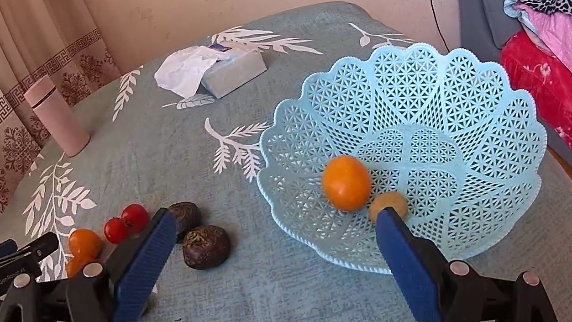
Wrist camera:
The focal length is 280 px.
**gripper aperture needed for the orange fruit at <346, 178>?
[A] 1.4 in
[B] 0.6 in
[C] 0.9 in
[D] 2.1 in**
A

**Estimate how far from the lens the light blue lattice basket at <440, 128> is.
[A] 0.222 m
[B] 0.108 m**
A

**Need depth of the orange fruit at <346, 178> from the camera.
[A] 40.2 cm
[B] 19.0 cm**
B

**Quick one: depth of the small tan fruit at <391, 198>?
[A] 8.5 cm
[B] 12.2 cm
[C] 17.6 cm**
C

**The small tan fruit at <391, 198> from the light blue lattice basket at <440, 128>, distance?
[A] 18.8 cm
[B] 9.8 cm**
B

